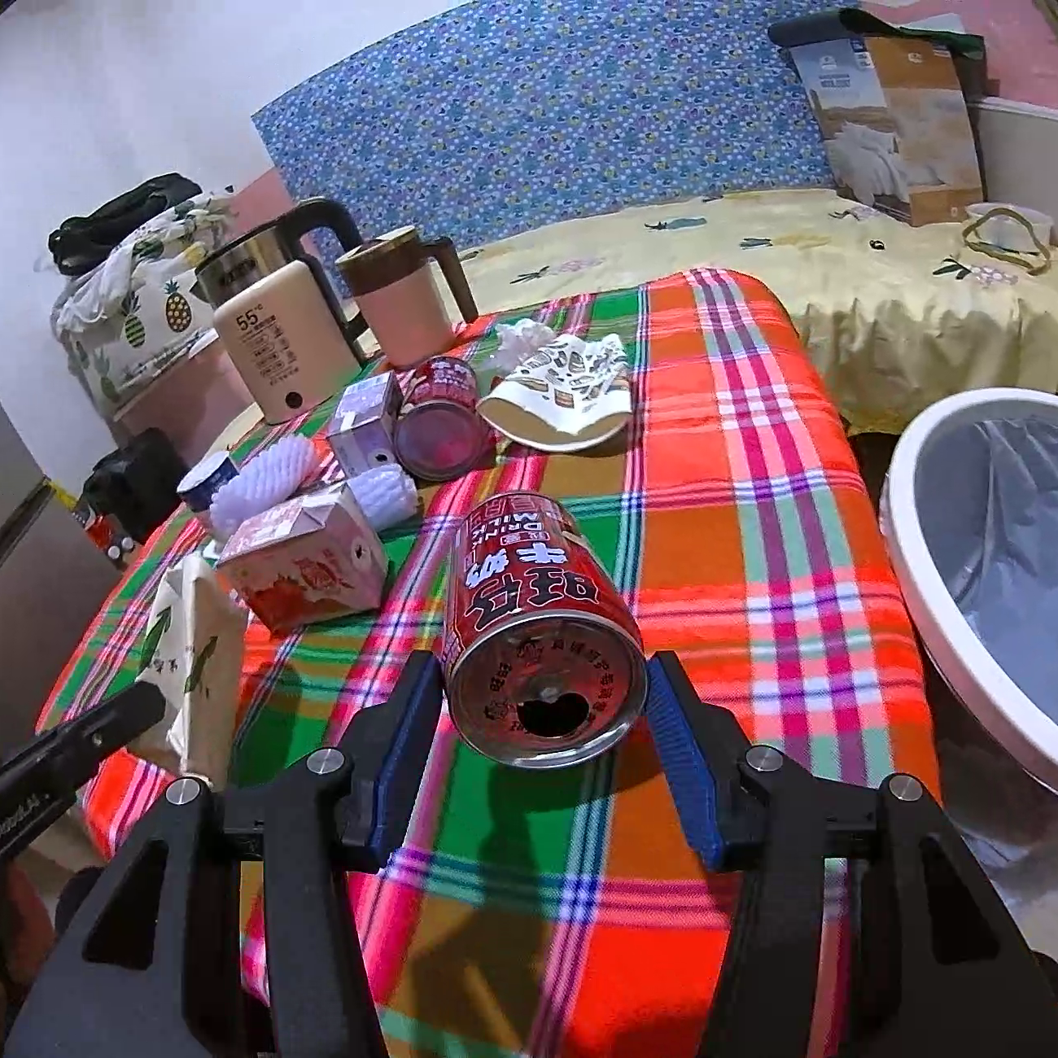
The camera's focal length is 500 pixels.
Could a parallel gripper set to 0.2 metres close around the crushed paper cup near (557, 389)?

Yes.

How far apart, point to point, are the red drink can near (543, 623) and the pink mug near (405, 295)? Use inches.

Around 16.9 inches.

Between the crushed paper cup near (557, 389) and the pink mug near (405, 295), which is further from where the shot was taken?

The pink mug.

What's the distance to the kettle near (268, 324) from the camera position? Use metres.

Around 0.437 metres.

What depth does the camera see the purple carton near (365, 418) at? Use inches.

Around 10.4 inches.

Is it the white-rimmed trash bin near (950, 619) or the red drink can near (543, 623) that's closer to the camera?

The red drink can.

